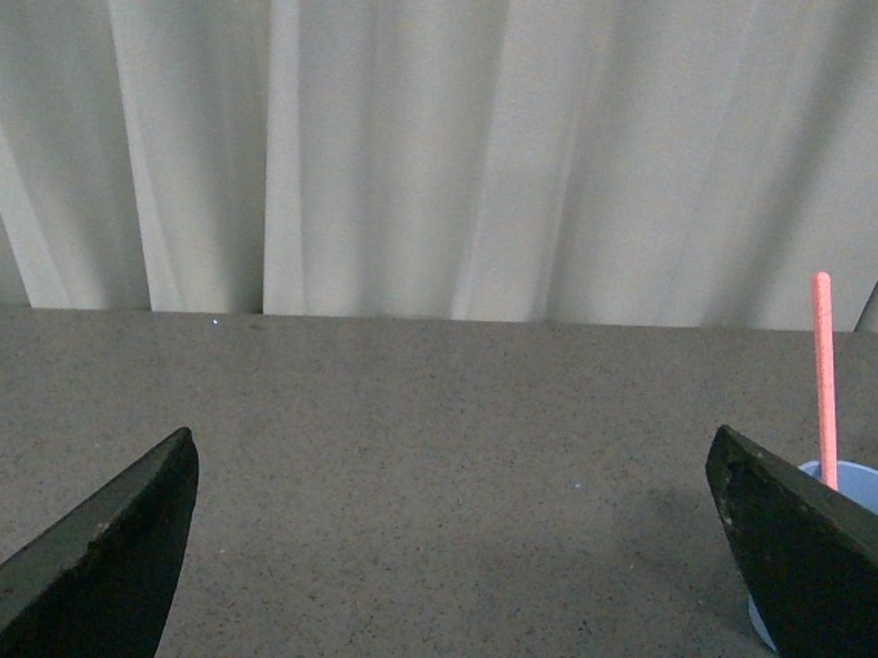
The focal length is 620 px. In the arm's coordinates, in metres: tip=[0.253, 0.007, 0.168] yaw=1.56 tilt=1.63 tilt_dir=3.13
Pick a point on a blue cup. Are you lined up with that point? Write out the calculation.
Blue cup: pixel (861, 485)
Where the gripper would land if lowered vertically: below the image
Offset right in the image ≈ 0.263 m
Offset up in the image ≈ 0.183 m
Image right, in the arm's axes = (cos(yaw), sin(yaw)) = (cos(1.56), sin(1.56)) = (0.011, 1.000)
Image up, in the arm's axes = (-sin(yaw), cos(yaw)) = (-1.000, 0.011)
Move = offset right × image right + offset up × image up = 0.263 × (0.011, 1.000) + 0.183 × (-1.000, 0.011) = (-0.180, 0.265) m
New position = tip + move = (0.253, 0.007) + (-0.180, 0.265) = (0.073, 0.272) m
Length of the move = √((-0.180)² + 0.265²) = 0.320 m
Lined up (within 0.02 m)? 0.320 ≥ 0.02, so no
